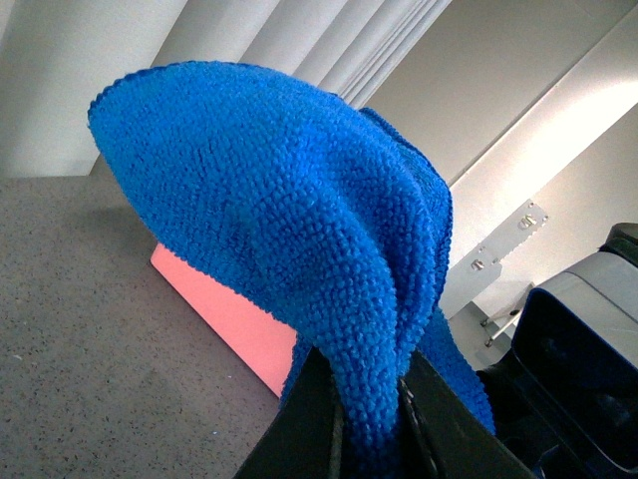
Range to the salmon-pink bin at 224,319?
0.471 m
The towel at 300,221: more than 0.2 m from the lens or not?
no
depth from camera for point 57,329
0.354 m
